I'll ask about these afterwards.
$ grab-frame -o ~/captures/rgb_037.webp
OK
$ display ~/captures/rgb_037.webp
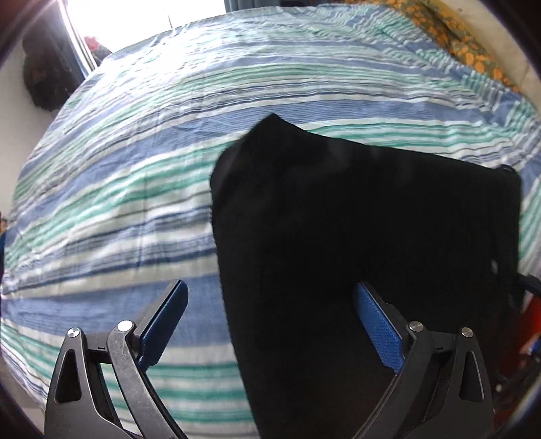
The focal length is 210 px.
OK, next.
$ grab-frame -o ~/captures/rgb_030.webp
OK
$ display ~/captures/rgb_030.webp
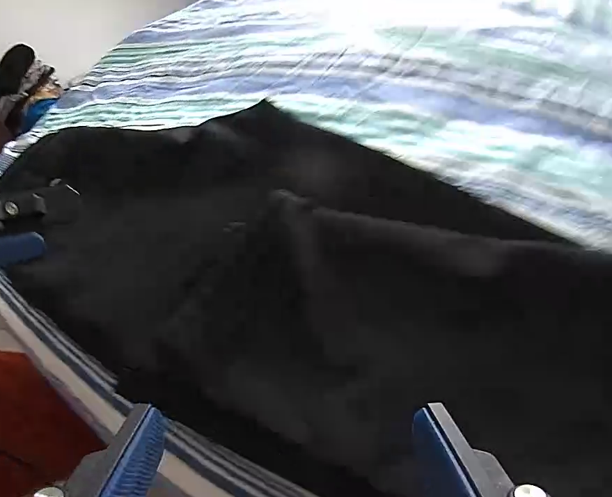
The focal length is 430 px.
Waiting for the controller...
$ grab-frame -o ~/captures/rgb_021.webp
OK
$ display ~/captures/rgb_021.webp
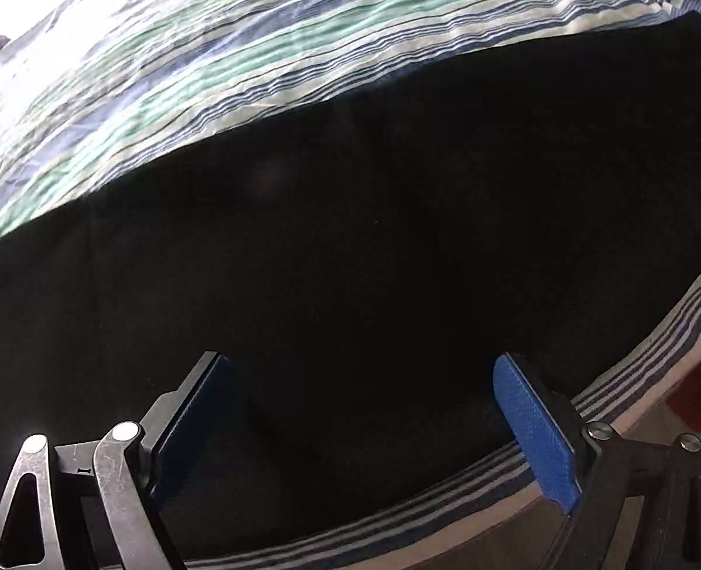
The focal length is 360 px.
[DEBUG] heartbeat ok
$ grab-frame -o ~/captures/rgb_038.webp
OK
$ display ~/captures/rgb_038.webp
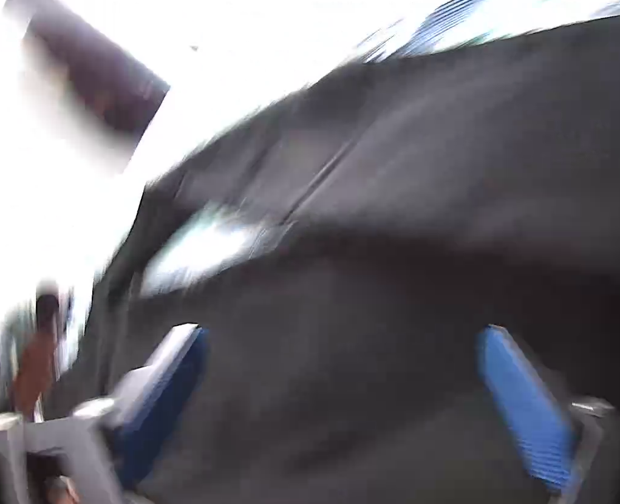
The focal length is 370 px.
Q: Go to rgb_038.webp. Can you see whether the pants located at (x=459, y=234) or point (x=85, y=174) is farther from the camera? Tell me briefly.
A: The more distant is point (x=85, y=174).
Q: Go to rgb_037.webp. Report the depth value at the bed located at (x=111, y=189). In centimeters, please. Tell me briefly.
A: Close to 19.0 centimetres.
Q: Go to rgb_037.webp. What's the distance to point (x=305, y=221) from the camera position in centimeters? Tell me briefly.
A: About 14.0 centimetres.
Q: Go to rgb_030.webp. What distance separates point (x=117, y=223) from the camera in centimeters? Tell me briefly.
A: I'd estimate 32.8 centimetres.
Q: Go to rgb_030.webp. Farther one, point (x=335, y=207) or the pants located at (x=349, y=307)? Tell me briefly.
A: Point (x=335, y=207), I'd say.
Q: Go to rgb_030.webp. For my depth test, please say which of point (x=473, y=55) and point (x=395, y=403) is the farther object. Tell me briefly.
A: The farther one is point (x=473, y=55).
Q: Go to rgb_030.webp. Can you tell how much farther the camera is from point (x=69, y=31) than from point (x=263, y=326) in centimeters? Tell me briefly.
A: Roughly 146.0 centimetres farther from the camera.
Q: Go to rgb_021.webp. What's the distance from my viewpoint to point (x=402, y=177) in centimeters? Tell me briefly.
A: That's 14.1 centimetres.
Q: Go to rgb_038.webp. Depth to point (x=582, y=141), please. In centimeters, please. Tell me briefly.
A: Somewhere near 10.1 centimetres.
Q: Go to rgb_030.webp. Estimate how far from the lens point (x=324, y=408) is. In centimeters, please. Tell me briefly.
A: 19.4 centimetres or so.
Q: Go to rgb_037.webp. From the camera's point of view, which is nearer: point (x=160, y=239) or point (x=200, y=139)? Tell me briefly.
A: Point (x=160, y=239) is nearer the lens.
